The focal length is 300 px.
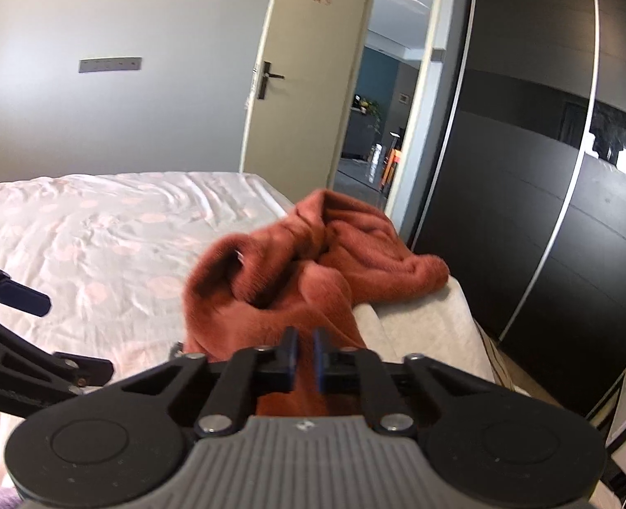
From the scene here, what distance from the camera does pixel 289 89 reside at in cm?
183.6

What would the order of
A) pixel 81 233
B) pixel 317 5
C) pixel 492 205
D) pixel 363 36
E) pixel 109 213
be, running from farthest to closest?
pixel 363 36 > pixel 317 5 > pixel 492 205 > pixel 109 213 > pixel 81 233

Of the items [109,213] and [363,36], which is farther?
[363,36]

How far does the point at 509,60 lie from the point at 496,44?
125 millimetres

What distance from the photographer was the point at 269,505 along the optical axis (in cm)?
3.5

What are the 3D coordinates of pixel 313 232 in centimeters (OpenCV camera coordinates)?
(0.0, -2.5, 35.8)

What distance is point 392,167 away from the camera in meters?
3.33

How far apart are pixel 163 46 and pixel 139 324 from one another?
186.1 cm

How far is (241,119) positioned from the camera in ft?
6.15

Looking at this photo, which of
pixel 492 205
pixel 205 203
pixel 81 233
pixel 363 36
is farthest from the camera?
pixel 363 36

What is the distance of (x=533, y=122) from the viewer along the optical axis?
1061 millimetres

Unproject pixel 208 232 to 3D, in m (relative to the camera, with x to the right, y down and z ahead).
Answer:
(-0.274, -0.059, 0.782)

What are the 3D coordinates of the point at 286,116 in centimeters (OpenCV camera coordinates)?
(-17.0, -91.4, 192.5)

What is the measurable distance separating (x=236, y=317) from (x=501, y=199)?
1460 mm

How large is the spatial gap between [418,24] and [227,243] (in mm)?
3999

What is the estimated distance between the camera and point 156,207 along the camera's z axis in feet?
2.80

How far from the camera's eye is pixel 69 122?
138.4 centimetres

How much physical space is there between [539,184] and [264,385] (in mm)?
1479

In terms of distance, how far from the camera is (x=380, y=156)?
4.19m

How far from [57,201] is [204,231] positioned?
0.58 meters

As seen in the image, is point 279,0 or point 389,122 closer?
point 279,0

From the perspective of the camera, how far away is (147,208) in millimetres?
837

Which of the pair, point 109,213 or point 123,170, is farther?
point 123,170
